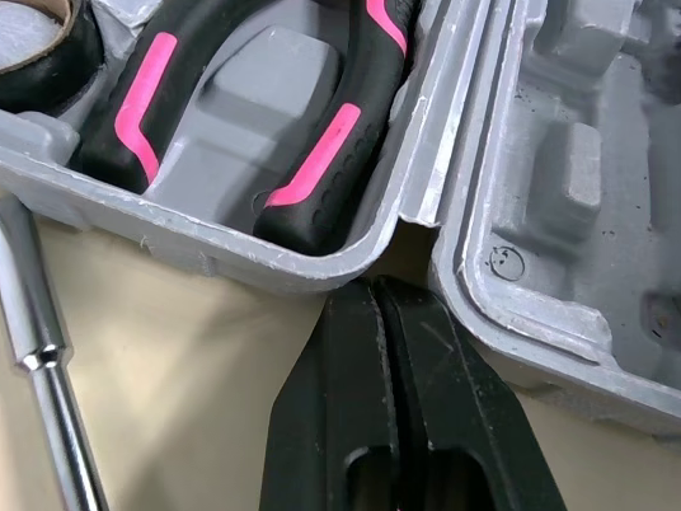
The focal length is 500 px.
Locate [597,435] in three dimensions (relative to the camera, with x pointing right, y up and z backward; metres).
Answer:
(0.049, -0.034, -0.095)

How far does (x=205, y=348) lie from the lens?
0.090 metres

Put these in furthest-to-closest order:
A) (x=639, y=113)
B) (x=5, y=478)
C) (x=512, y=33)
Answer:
(x=639, y=113) > (x=512, y=33) > (x=5, y=478)

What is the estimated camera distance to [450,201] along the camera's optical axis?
0.088 metres

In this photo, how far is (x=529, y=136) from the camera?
120mm

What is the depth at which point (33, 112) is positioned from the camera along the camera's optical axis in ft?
0.294

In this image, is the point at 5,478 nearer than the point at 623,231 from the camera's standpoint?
Yes

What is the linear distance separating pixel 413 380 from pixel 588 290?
6.0 centimetres

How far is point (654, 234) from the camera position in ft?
0.374

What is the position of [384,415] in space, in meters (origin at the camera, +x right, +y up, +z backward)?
(0.005, -0.019, -0.059)

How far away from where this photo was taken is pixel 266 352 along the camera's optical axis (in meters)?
0.092

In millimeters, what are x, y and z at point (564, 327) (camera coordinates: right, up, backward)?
(37, -12, -83)

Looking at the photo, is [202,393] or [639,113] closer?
[202,393]

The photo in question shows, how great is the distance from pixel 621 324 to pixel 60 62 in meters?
0.123

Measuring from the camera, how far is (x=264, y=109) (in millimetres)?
106

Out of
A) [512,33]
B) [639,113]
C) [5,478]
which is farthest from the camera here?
[639,113]

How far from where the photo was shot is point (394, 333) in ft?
0.254

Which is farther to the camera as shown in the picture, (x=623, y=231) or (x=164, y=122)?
(x=623, y=231)

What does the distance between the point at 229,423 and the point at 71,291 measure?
0.038m

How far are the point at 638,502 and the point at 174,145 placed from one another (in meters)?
0.113

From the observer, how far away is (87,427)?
0.082m

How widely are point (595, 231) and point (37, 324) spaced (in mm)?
114

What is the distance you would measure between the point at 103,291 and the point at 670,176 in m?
0.130
